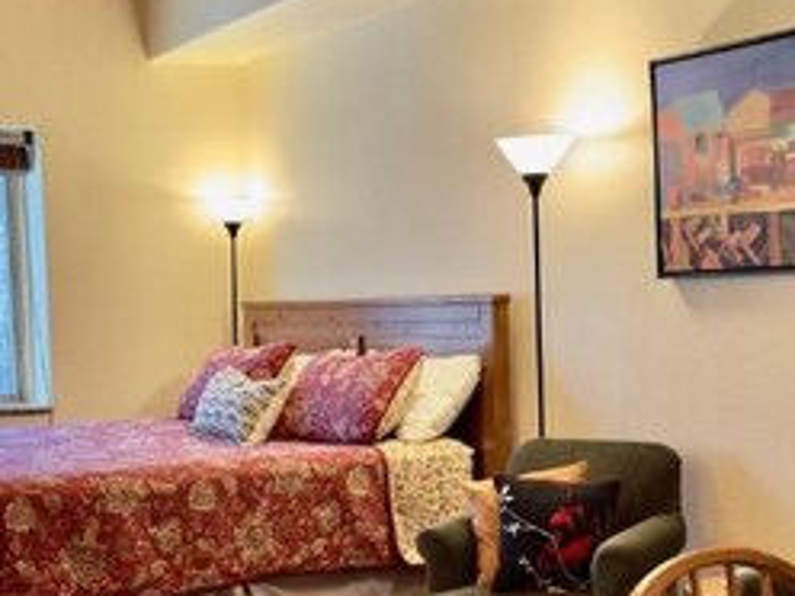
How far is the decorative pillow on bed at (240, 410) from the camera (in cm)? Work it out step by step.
Endpoints: (198, 397), (280, 413)
Actual span ≈ 29.7 cm
Span in pixels = √((280 - 198)² + (413 - 397)²) = 84 px
Focal length ≈ 1370 px
Distance from the camera = focal length × actual span / span in pixels = 1370 × 29.7 / 84 = 484.4 cm
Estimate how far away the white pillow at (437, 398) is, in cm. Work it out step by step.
Endpoints: (456, 355), (425, 441)
Actual span ≈ 32.2 cm
Span in pixels = √((456 - 425)² + (441 - 355)²) = 91 px
Distance from the camera = focal length × actual span / span in pixels = 1370 × 32.2 / 91 = 484.8 cm
